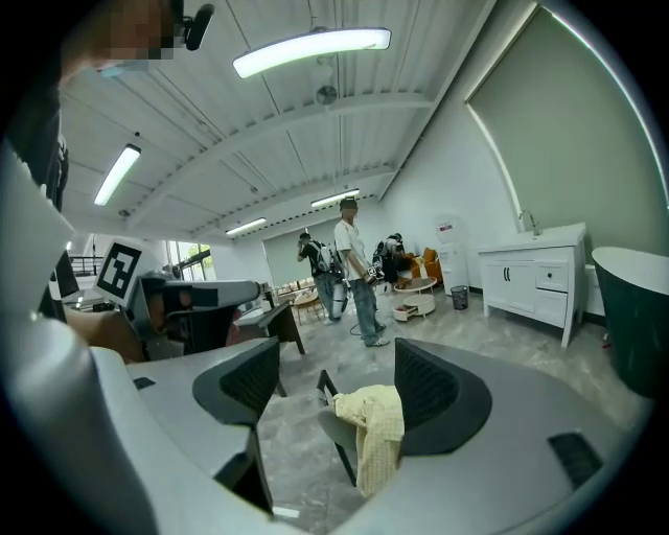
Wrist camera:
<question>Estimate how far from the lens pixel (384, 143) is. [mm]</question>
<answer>Approx. 2401 mm.</answer>
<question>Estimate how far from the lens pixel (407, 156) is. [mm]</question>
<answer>Approx. 2514 mm.</answer>
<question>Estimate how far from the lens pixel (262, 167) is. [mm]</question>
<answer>Approx. 2262 mm.</answer>
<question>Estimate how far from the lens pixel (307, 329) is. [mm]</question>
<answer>Approx. 2620 mm.</answer>
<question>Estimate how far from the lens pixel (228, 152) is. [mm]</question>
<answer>Approx. 1427 mm.</answer>
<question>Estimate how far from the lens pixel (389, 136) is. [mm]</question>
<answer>Approx. 2209 mm.</answer>
